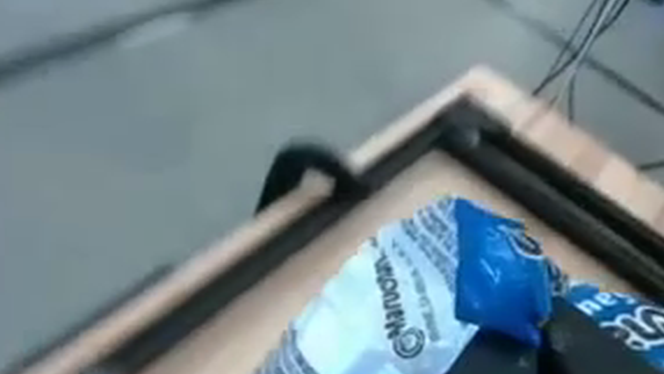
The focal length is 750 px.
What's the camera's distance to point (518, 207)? 26.7 in
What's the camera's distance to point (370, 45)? 98.3 in
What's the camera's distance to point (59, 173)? 69.1 in
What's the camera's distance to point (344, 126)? 84.6 in
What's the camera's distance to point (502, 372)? 3.1 in
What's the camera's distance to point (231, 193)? 72.6 in
